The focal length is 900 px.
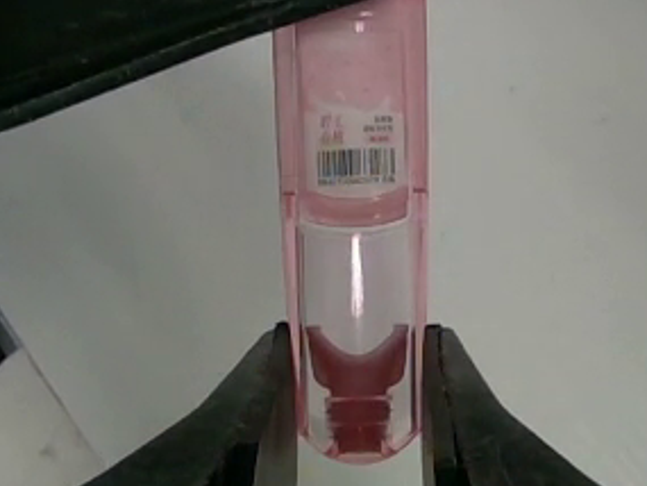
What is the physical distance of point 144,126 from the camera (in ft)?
1.39

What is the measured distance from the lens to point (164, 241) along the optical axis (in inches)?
16.19

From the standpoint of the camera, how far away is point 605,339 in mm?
328

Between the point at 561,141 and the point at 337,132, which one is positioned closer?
the point at 337,132

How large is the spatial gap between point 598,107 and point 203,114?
0.18 metres

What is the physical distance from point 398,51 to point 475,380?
6.1 cm

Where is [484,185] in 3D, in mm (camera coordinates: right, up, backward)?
(64, 23, -354)

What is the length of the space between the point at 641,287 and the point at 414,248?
0.661 ft

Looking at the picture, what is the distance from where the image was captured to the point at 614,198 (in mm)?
333

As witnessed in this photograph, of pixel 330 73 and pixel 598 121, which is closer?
pixel 330 73

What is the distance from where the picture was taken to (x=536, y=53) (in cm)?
35.3

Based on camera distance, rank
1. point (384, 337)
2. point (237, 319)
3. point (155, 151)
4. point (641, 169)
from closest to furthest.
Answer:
1. point (384, 337)
2. point (641, 169)
3. point (237, 319)
4. point (155, 151)

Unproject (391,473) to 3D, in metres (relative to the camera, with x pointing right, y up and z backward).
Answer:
(0.027, -0.091, -0.354)

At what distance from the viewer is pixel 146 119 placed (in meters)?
0.42

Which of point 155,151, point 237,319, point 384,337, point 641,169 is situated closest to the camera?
point 384,337

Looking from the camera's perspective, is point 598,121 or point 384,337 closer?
point 384,337

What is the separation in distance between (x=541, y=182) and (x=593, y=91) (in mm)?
41

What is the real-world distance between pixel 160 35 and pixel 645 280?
23.3cm

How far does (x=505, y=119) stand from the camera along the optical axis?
0.35 metres

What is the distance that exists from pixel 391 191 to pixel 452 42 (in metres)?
0.24

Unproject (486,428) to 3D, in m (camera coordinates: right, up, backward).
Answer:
(0.018, -0.020, -0.098)

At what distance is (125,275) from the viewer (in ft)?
1.37

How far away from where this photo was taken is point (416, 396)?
5.91 inches
